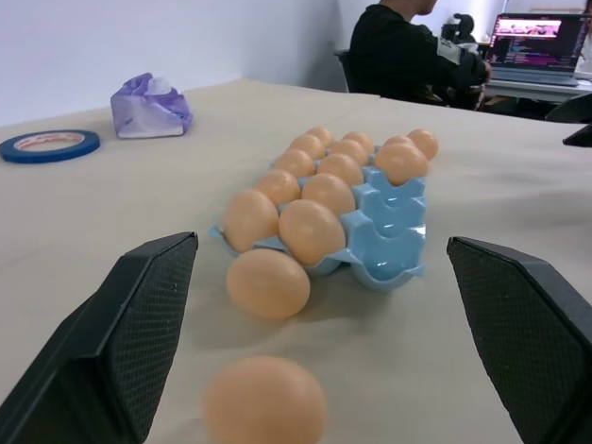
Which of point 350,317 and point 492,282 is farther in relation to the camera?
point 350,317

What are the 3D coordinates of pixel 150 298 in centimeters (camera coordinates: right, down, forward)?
(-2.8, 1.5, 7.1)

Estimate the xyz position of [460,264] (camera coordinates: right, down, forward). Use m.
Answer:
(0.043, 0.011, 0.096)

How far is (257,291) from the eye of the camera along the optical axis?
204mm

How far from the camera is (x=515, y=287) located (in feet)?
0.24

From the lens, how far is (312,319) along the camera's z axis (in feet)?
0.70

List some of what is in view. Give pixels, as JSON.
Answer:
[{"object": "seated person", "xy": [401, 52]}]

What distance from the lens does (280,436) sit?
0.435 feet

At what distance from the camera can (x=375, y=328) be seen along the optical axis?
206 millimetres

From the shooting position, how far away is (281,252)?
0.772 feet

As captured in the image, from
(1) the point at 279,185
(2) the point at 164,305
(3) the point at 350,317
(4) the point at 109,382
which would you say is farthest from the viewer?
(1) the point at 279,185

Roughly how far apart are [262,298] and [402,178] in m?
0.19

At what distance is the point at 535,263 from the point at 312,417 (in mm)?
99

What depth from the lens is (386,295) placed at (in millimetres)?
233

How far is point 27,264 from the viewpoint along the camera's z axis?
247 millimetres

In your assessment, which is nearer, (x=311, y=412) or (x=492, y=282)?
(x=492, y=282)

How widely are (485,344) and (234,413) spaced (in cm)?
9.5
